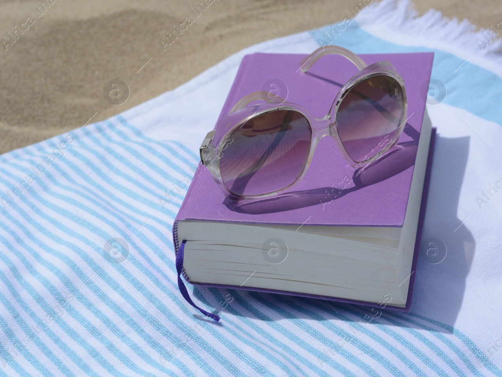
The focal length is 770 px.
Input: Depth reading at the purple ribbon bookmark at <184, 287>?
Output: 477 mm.
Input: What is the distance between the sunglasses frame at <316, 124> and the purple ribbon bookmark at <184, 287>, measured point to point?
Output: 130 mm.
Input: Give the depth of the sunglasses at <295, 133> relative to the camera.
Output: 477 mm.
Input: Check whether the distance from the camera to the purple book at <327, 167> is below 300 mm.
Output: No.
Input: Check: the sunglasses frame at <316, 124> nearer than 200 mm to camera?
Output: No.
